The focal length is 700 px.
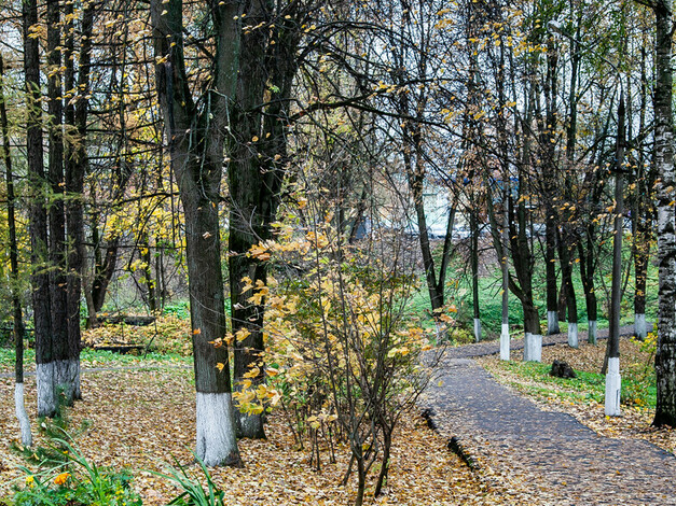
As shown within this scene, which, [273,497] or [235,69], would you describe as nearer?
[273,497]

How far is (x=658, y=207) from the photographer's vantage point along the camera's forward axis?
10.0m

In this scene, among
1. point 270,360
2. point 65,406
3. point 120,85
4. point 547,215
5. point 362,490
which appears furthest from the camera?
point 547,215

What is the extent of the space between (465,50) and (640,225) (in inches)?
541

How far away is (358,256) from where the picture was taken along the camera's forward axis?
7.52 m

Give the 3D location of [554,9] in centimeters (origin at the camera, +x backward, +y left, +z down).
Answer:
(-929, -293, -330)

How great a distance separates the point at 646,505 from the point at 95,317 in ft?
57.7

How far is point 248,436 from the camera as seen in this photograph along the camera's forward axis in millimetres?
9514

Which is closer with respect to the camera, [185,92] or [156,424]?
[185,92]

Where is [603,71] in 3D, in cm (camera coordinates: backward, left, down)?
(-1653, -641, -438)

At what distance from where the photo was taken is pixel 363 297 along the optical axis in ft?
21.9

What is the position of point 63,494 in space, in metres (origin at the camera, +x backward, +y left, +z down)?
(-4.17, 1.58, 1.39)

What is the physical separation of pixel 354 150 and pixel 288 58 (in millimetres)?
2198

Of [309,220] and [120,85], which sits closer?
[309,220]

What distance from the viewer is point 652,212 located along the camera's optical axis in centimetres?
1686

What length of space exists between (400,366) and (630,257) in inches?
549

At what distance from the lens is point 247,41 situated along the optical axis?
882cm

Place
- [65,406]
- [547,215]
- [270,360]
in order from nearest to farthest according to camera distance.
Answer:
[270,360] → [65,406] → [547,215]

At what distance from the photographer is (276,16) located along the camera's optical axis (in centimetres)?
773

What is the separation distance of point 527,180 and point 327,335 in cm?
293

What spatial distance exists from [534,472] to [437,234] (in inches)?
1010

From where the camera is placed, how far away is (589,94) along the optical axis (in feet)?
78.9

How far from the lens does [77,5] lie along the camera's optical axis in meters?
9.21
